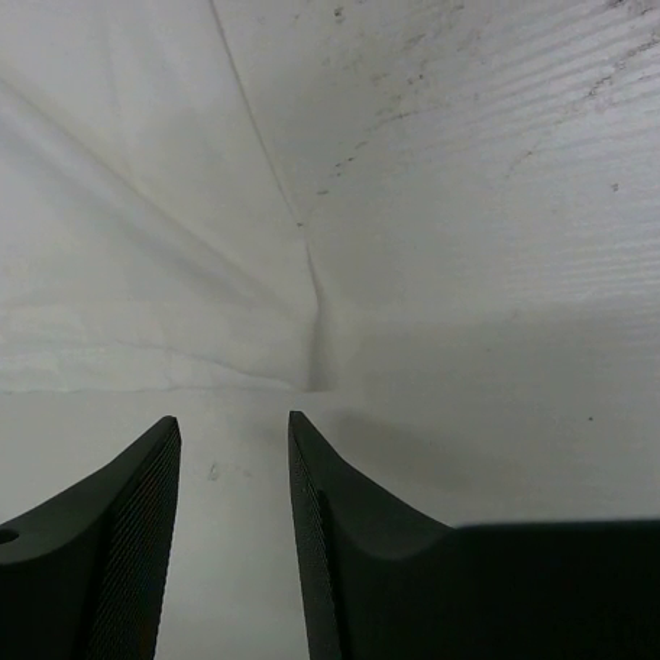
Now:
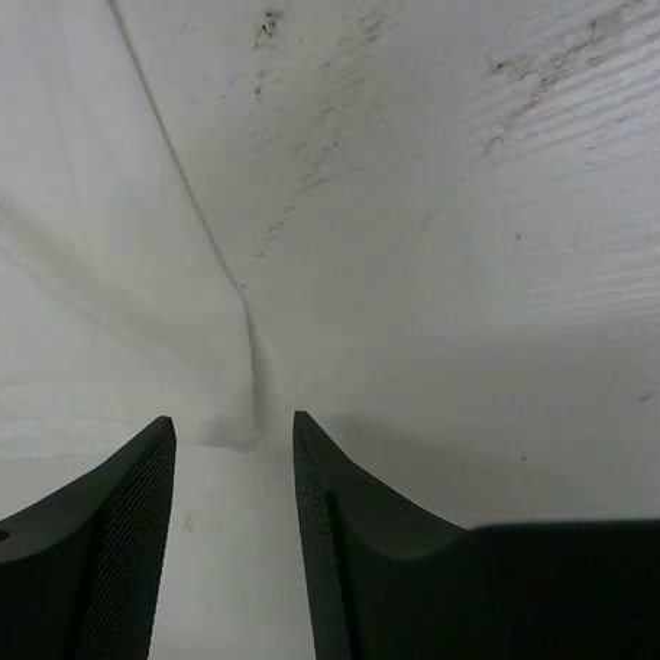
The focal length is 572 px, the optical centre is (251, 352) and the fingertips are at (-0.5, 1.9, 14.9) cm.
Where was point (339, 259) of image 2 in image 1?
[412, 202]
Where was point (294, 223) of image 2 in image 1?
[365, 160]
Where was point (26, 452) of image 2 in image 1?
[40, 385]
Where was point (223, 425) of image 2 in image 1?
[274, 364]
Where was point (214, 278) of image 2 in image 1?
[272, 212]
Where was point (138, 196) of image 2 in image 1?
[192, 115]
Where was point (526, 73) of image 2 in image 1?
[648, 8]
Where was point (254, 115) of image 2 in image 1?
[331, 39]
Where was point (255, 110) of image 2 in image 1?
[333, 34]
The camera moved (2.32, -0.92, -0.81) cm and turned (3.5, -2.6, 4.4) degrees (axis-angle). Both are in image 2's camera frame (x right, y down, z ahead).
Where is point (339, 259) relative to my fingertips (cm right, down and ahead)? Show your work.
In image 1: (412, 202)
Lens distortion: small
With the camera's turn undone = (412, 202) rotated by (-3.5, 2.6, -4.4) degrees = (427, 224)
Shift in x = 427 - 339 = 88 px
Pixels from centre = 427 - 251 = 176 px
Depth = (focal length * move right - pixels from centre * move ahead) / shift = (572 * 2.32 - 176 * (-0.81)) / 88 = (1327.04 - (-142.56)) / 88 = 1469.6 / 88 = 16.7 cm
Right of the camera = (x - centre x) * depth / focal length = (339 - 251) * 16.7 / 572 = 2.6 cm
Down from the camera = (y - centre y) * depth / focal length = (259 - 352) * 16.7 / 572 = -2.7 cm
Offset = (right, down, depth) - fingertips = (2.6, -2.7, 16.7) - (-0.5, 1.9, 14.9) = (3.1, -4.6, 1.8) cm
Would the fingertips close on that exact spot? no
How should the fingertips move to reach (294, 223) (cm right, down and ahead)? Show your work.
In image 1: (365, 160)
Lens distortion: small
With the camera's turn undone = (365, 160) rotated by (-3.5, 2.6, -4.4) degrees = (376, 187)
Shift in x = 376 - 294 = 82 px
Pixels from centre = 376 - 251 = 125 px
Depth = (focal length * move right - pixels from centre * move ahead) / shift = (572 * 2.32 - 125 * (-0.81)) / 82 = (1327.04 - (-101.25)) / 82 = 1428.29 / 82 = 17.4 cm
Right of the camera = (x - centre x) * depth / focal length = (294 - 251) * 17.4 / 572 = 1.3 cm
Down from the camera = (y - centre y) * depth / focal length = (223 - 352) * 17.4 / 572 = -3.9 cm
Offset = (right, down, depth) - fingertips = (1.3, -3.9, 17.4) - (-0.5, 1.9, 14.9) = (1.8, -5.8, 2.5) cm
Would the fingertips close on that exact spot? no
